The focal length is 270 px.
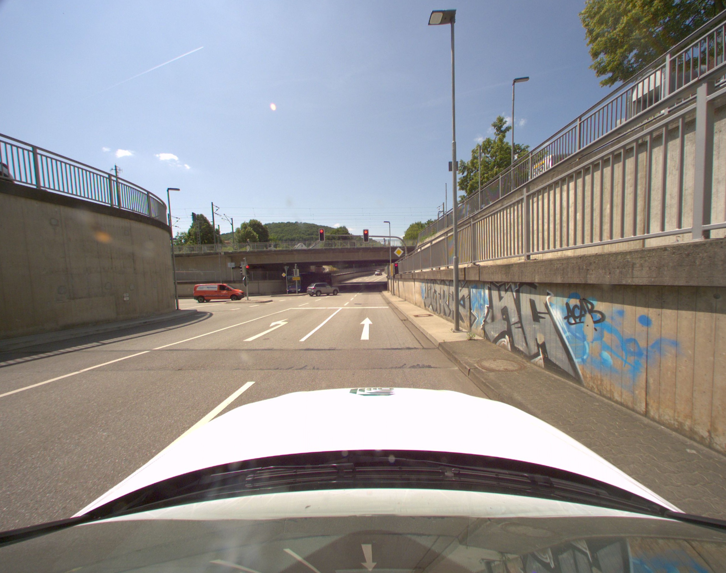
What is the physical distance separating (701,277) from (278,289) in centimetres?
4401

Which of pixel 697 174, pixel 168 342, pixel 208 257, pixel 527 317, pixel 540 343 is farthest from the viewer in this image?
pixel 208 257

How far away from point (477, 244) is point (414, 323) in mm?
4041

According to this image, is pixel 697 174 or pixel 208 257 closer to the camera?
pixel 697 174

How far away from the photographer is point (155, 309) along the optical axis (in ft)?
42.8

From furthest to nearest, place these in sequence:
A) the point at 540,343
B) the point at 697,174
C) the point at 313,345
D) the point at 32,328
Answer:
the point at 32,328
the point at 313,345
the point at 540,343
the point at 697,174

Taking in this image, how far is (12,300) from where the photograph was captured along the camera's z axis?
7.59 metres

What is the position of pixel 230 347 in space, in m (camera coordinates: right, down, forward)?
(-3.38, 1.51, 6.66)

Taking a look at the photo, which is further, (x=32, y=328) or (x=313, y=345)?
(x=32, y=328)

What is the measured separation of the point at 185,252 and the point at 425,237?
32.4 m

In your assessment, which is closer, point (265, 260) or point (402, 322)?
point (402, 322)

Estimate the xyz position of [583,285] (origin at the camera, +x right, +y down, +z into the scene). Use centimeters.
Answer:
(265, 0, 334)

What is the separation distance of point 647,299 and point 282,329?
28.6 ft

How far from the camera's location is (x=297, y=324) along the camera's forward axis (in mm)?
10480

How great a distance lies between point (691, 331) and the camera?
2224 mm

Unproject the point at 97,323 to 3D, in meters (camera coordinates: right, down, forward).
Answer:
(-9.91, 1.39, 9.94)

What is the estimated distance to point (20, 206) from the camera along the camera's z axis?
7.82 meters

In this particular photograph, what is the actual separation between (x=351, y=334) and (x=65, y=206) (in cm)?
1040

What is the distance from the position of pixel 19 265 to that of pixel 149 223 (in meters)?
5.57

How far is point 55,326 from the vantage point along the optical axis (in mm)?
8599

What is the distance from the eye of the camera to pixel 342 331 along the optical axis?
28.6ft

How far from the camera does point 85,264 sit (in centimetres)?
962

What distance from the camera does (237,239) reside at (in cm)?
6909
